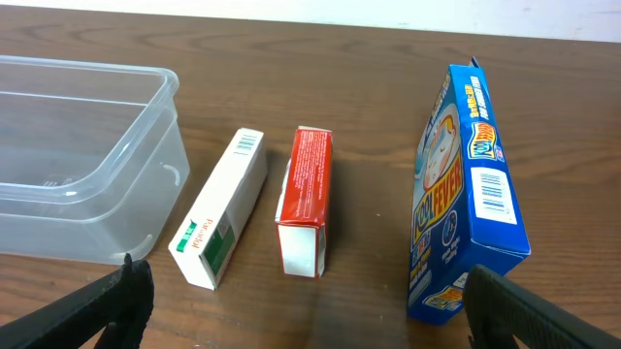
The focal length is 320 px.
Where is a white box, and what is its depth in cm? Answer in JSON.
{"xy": [222, 207], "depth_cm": 21.4}
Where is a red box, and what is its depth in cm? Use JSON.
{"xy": [306, 198], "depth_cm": 19.5}
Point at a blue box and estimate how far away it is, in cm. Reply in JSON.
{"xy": [466, 194], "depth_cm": 15.5}
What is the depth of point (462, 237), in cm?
14.6
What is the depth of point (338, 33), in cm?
52.8
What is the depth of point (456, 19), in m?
0.535
